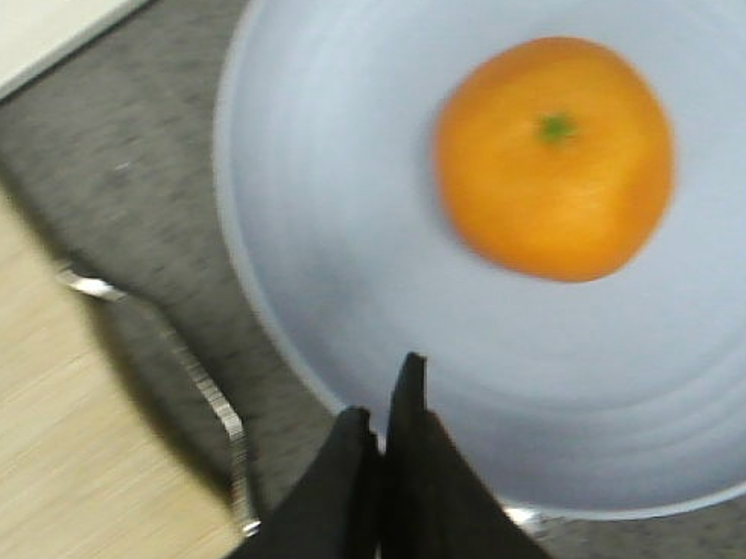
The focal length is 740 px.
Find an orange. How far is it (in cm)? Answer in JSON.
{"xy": [555, 161], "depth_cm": 21.5}
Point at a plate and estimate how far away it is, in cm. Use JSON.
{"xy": [670, 383], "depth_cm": 26.0}
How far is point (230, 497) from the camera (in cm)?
24.6
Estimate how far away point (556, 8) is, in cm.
27.7
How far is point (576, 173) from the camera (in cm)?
21.3
